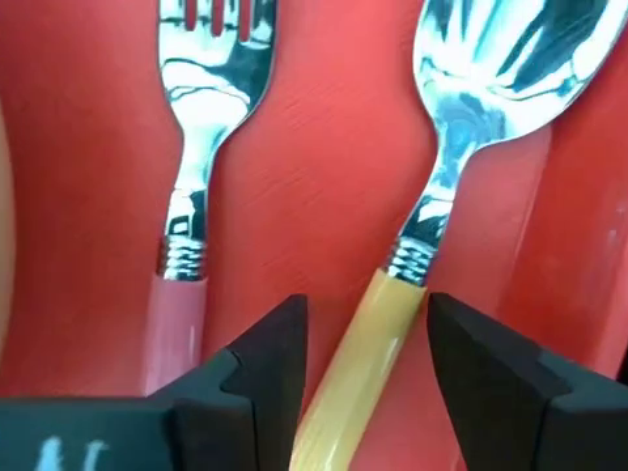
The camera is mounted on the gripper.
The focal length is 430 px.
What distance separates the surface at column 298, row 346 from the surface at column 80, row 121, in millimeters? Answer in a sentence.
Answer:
The straight-line distance between the surface at column 298, row 346 and the surface at column 80, row 121 is 79 mm.
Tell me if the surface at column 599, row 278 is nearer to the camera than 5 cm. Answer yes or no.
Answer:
No
